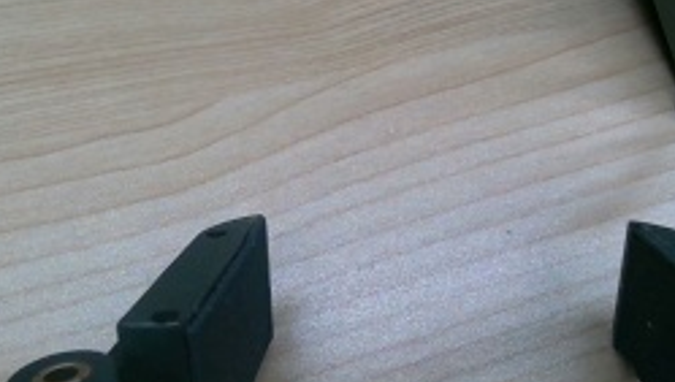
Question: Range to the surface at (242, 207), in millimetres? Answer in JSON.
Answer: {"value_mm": 125}

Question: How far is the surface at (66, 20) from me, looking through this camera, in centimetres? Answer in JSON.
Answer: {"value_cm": 15.7}

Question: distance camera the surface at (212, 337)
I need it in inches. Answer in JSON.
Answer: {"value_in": 2.8}

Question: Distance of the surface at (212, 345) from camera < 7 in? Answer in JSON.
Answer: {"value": true}

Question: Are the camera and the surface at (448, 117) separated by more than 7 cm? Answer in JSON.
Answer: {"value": true}

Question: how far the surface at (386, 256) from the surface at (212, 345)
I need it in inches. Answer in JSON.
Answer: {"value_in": 2.0}

